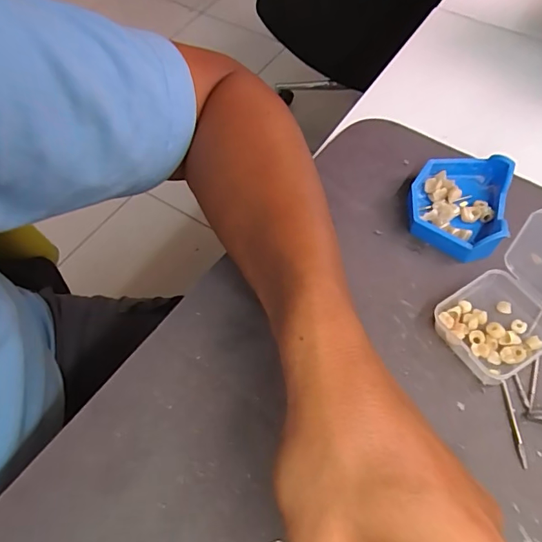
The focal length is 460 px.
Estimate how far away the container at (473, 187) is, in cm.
32.3
